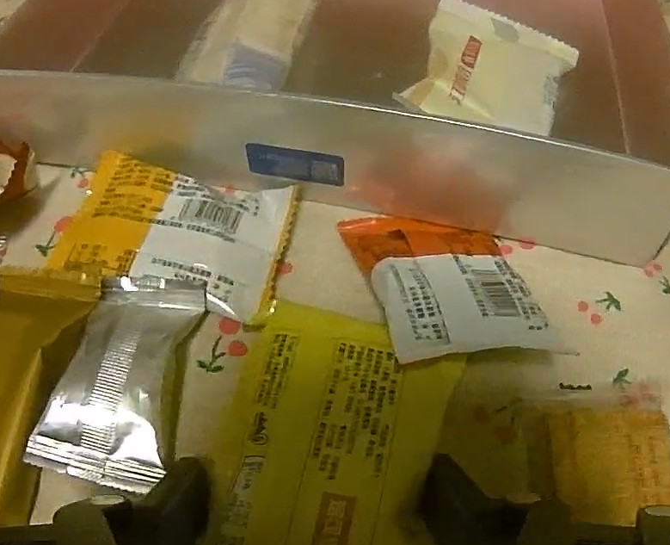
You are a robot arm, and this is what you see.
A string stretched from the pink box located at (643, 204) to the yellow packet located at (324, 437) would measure 11.9 cm.
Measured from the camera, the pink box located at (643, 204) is 18.2 cm away.
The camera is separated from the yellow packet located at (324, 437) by 16.4 cm.
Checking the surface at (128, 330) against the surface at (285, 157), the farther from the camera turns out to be the surface at (285, 157).
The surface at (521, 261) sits 20.5 cm from the camera.
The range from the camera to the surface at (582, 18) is 29.6 cm.
